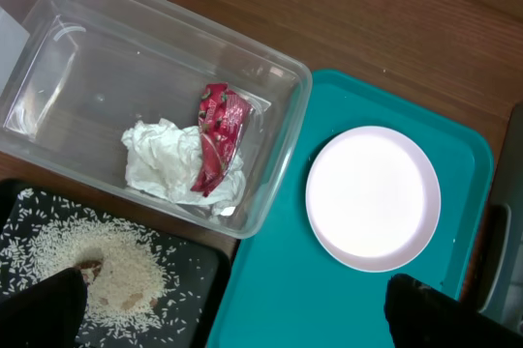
required vertical fingertip shift to the teal tray at (301, 303), wrist frame:
Down: 24.9cm.
the black tray at (0, 207) distance from fingertips:
37.1cm.
the teal tray at (301, 303) ahead of fingertips along the approach axis:
21.5cm.
lateral correction for the teal tray at (301, 303):
Right.
